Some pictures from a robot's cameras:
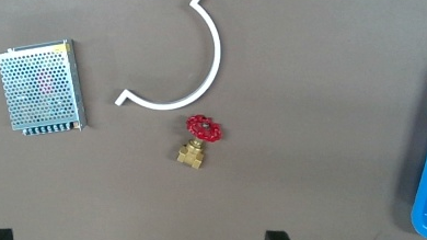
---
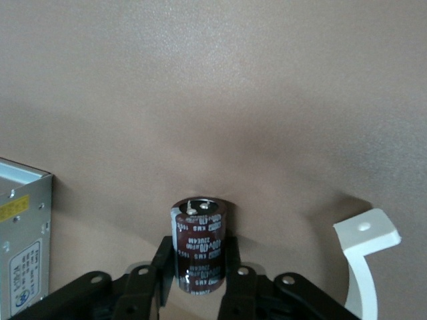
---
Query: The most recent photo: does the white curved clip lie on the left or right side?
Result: right
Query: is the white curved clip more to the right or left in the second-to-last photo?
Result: left
